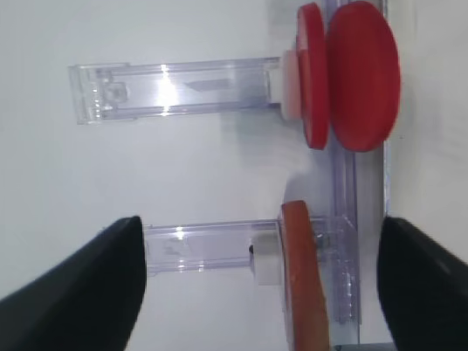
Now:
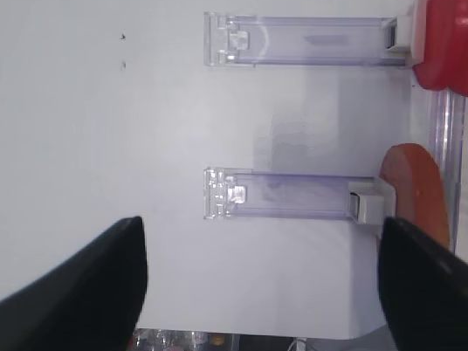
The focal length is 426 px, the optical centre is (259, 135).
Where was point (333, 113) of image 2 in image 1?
[226, 160]
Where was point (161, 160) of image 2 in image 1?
[50, 225]
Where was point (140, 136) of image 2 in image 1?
[22, 203]
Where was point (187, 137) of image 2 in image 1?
[73, 199]
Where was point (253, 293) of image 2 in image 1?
[167, 345]
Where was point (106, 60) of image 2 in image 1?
out of view
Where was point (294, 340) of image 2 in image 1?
out of view
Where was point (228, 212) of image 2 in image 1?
hidden
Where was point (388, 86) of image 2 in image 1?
[281, 128]
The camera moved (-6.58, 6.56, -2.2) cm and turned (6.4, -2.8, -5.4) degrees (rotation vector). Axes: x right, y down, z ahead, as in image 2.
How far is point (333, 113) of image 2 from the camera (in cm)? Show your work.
Match in image 1: (226, 160)
Lens distortion: small
Without the rotation = (226, 160) rotated by (-6.4, 2.8, 5.4) degrees = (242, 206)
Shift in y = 206 - 113 = 93 px
Pixels from centre = 206 - 135 = 71 px
Depth = (focal length * move down - pixels from centre * move ahead) / shift = (426 * 6.56 - 71 * (-2.2)) / 93 = (2794.56 - (-156.2)) / 93 = 2950.76 / 93 = 31.7 cm
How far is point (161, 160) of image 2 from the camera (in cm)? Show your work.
Match in image 1: (50, 225)
Lens distortion: small
Without the rotation = (50, 225) rotated by (-6.4, 2.8, 5.4) degrees = (60, 254)
Shift in x = 60 - 161 = -101 px
Pixels from centre = 60 - 259 = -199 px
Depth = (focal length * move right - pixels from centre * move ahead) / shift = (426 * (-6.58) - (-199) * (-2.2)) / (-101) = (-2803.08 - 437.8) / (-101) = -3240.88 / (-101) = 32.1 cm
